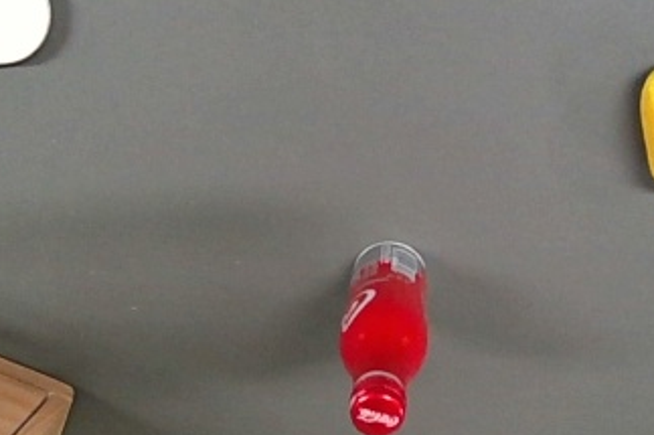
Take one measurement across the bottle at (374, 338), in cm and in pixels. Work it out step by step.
Real size ≈ 4.9 cm
Edges: (341, 338), (426, 338)
Size in the image = 426 - 341 = 85 px
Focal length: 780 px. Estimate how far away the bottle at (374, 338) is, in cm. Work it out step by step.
Depth = focal length · real size / size in the image = 780 · 4.9 / 85 = 45.0 cm
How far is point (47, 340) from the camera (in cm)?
58.3
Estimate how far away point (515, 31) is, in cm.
49.5
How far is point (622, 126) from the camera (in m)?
0.516
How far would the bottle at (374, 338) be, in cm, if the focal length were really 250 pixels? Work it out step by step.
Depth = focal length · real size / size in the image = 250 · 4.9 / 85 = 14.4 cm
